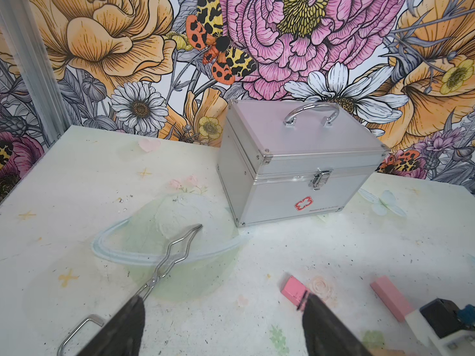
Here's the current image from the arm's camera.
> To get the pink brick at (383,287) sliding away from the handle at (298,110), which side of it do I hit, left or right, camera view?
left
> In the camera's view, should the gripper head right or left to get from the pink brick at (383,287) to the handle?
left
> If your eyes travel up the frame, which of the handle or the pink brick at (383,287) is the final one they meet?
the handle
